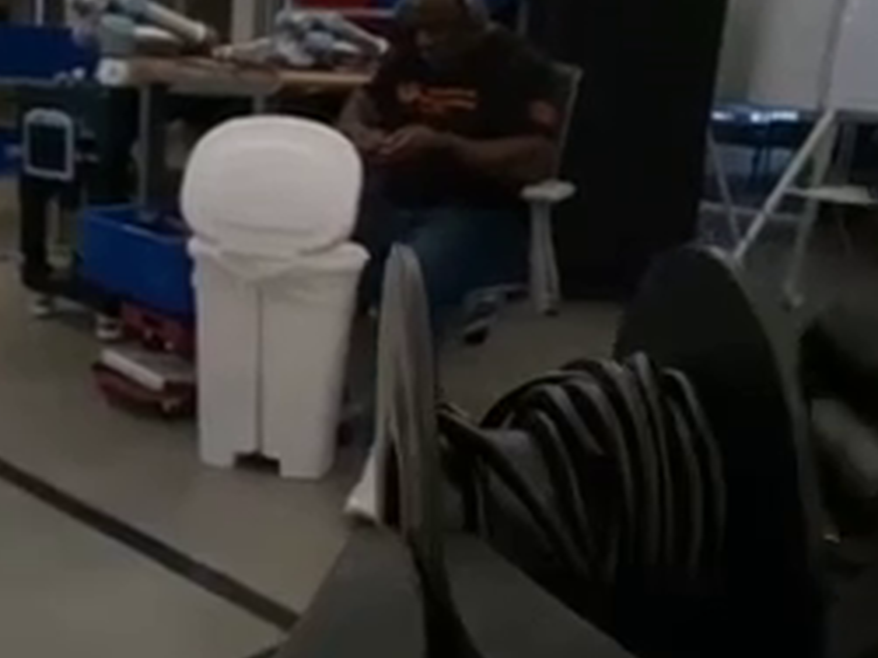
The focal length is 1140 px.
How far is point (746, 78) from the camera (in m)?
4.398
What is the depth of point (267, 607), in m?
2.278
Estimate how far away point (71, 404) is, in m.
3.418
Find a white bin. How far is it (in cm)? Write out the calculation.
Pixel: (271, 299)
Opposite edges: (196, 356), (342, 363)
Span in the image = √((342 − 196)² + (363 − 356)²) = 146 px
Real span ≈ 39.1 cm
Distance = focal length × real span / span in the image = 1140 × 39.1 / 146 = 305.3 cm
